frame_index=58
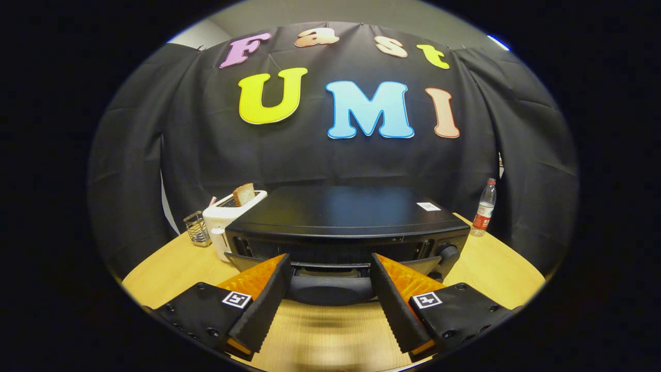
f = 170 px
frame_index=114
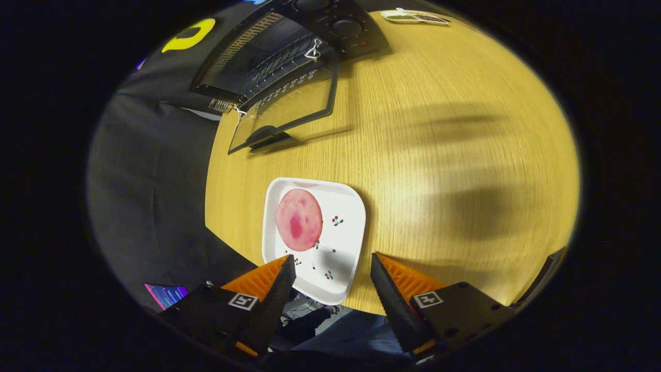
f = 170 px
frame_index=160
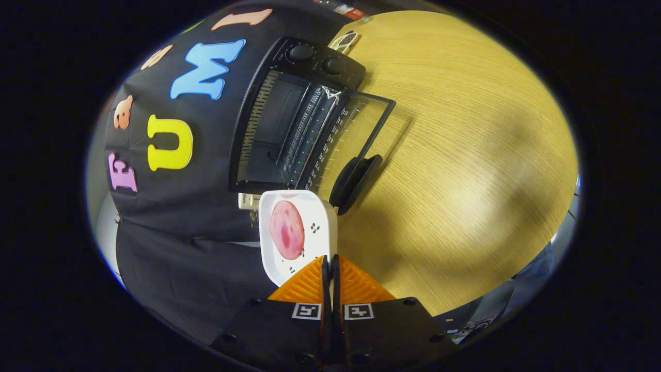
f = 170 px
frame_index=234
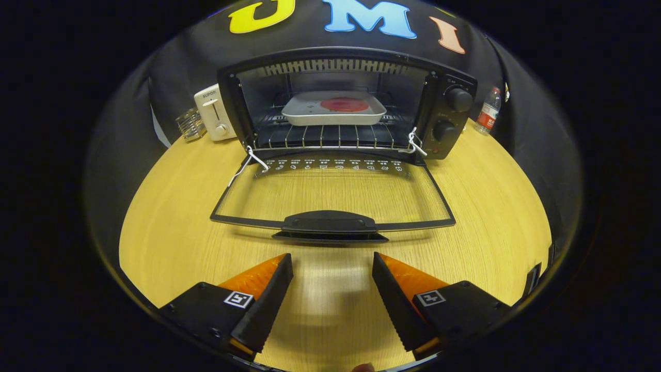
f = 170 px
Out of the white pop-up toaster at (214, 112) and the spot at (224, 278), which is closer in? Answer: the spot at (224, 278)
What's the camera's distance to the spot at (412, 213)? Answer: ~19.1 cm
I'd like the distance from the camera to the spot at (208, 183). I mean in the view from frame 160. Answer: ~71.5 cm
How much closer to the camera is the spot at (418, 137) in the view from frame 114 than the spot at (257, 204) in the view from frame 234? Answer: 7.1 cm
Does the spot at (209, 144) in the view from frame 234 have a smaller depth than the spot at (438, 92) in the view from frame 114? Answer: no
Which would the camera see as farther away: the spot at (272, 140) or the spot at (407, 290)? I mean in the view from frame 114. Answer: the spot at (272, 140)
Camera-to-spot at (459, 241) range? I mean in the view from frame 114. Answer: ~10.6 cm
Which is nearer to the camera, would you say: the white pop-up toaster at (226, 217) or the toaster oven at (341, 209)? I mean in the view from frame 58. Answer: the toaster oven
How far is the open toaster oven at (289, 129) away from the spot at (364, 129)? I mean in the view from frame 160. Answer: ~29.0 cm
